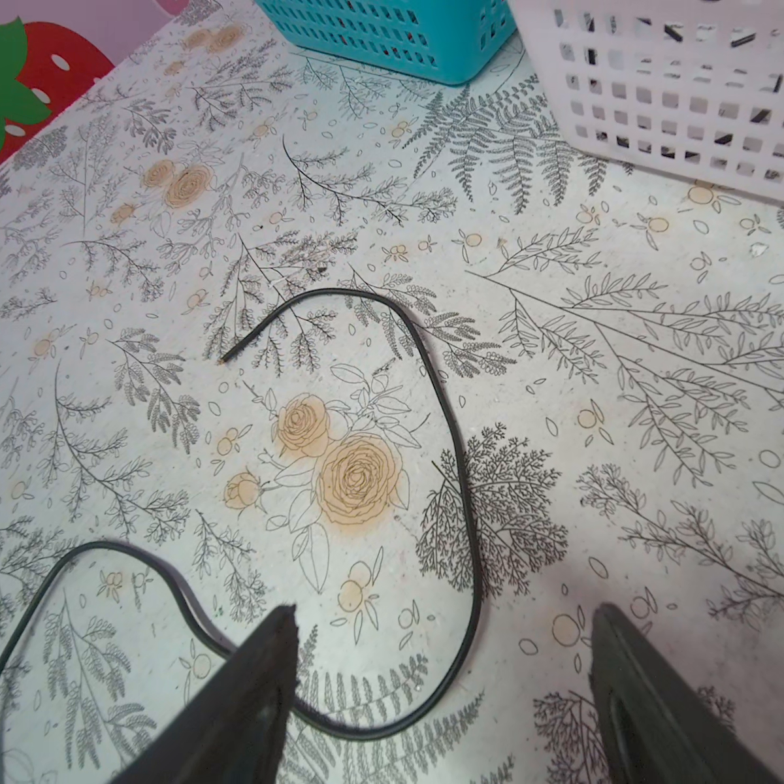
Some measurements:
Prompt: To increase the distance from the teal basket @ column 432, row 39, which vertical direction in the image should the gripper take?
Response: down

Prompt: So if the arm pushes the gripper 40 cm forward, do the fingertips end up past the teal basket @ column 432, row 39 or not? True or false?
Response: true

